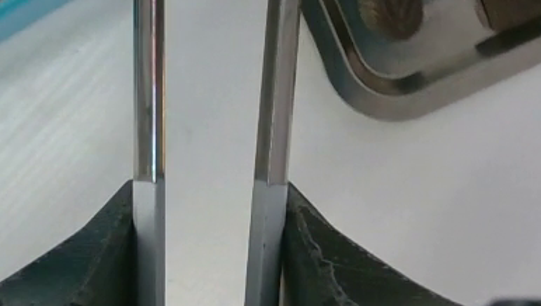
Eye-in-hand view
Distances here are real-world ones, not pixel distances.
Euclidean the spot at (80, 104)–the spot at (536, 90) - 22.0 cm
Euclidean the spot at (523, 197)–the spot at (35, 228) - 24.1 cm
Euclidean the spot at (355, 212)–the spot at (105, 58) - 14.1 cm
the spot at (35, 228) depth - 28.2 cm
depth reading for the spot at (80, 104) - 27.4 cm
